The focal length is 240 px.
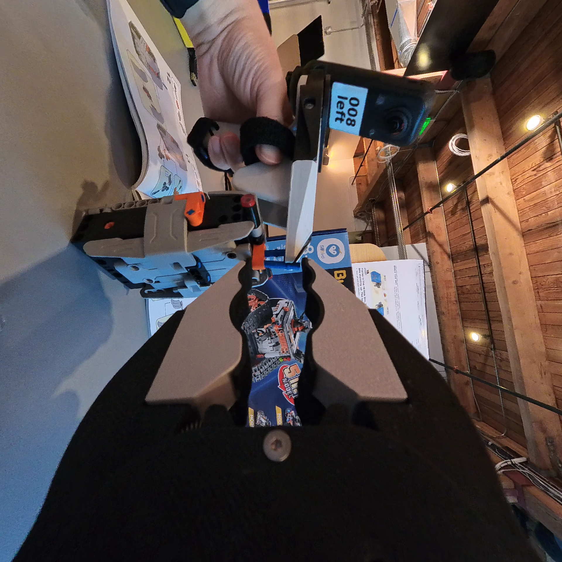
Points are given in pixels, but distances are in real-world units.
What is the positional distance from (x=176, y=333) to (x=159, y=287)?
0.336 ft

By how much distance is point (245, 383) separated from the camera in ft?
0.251

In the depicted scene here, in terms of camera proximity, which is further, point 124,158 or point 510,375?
point 510,375

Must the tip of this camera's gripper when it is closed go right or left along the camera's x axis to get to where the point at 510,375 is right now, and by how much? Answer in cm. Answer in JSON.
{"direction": "right", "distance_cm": 296.6}

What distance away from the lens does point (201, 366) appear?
0.234ft

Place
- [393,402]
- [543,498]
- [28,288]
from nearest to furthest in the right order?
[393,402], [28,288], [543,498]

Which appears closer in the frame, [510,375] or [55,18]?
[55,18]

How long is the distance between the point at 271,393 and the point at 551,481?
3.903m

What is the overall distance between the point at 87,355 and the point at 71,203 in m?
0.094

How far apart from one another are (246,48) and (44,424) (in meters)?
0.266

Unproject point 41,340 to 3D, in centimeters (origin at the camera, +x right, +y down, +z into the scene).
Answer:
(-12.2, 3.1, 12.1)

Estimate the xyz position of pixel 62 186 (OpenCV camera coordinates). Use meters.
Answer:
(-0.130, -0.056, 0.140)

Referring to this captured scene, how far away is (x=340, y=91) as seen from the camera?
0.195 meters

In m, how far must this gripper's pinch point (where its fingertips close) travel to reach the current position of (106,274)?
0.122

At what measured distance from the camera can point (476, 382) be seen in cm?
364.0

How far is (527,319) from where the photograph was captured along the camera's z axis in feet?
8.563

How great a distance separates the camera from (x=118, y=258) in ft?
0.485

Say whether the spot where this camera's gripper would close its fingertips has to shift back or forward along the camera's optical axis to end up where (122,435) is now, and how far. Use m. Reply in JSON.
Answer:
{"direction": "back", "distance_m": 0.098}

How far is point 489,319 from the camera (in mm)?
3301

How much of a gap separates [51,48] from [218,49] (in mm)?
107

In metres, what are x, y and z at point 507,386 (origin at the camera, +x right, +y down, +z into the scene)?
(2.986, 1.386, 3.105)

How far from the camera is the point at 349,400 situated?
0.210ft

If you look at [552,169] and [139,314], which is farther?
[552,169]

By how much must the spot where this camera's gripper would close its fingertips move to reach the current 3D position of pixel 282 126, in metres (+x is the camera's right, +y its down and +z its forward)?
(0.002, -0.091, 0.005)

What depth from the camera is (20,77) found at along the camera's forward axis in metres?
0.123

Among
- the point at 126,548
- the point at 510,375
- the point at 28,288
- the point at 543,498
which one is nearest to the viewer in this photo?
the point at 126,548

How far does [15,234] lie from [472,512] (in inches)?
7.41
